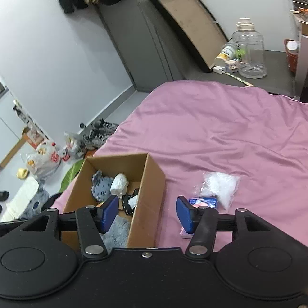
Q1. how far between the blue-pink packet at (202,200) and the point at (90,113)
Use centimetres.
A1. 135.3 cm

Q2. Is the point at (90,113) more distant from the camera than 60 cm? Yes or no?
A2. yes

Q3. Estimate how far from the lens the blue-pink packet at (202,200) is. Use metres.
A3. 0.282 m

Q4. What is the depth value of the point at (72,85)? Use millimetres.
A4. 1202 mm

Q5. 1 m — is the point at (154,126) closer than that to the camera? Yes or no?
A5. yes

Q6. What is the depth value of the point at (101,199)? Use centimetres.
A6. 35.1 cm

